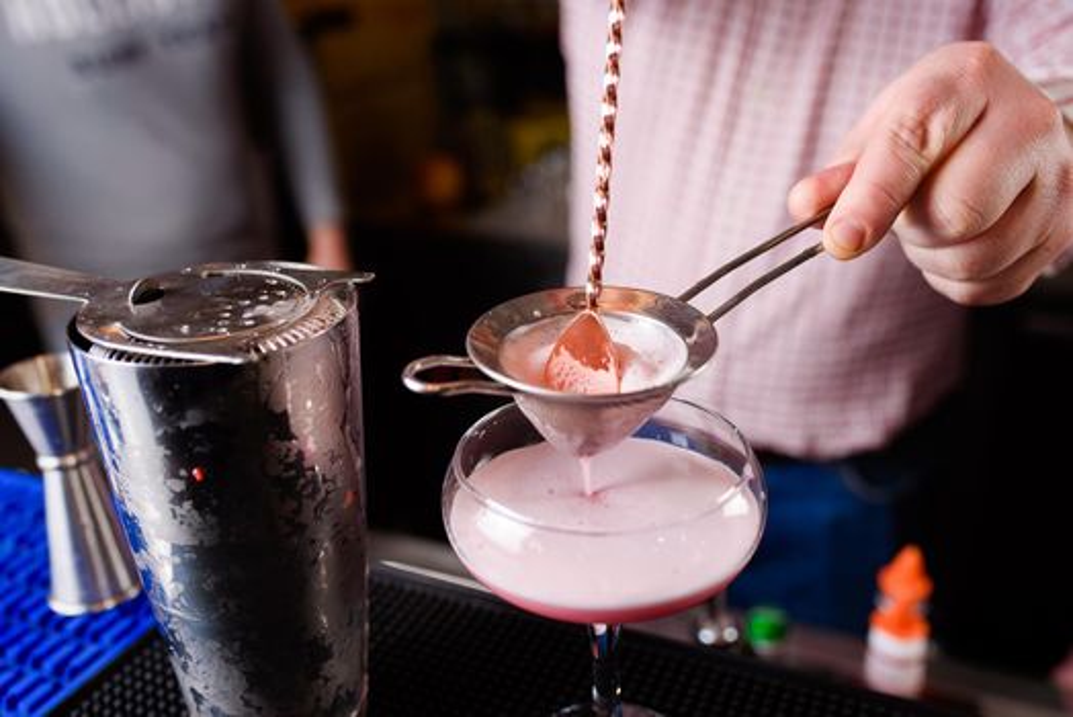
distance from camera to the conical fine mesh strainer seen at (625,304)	56 centimeters
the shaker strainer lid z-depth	52 centimeters
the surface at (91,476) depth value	63 centimeters
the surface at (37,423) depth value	61 centimeters
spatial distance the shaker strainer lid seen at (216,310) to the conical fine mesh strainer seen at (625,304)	14 centimeters
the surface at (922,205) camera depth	60 centimeters
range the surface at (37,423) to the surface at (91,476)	3 centimeters
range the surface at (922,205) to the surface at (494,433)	18 centimeters
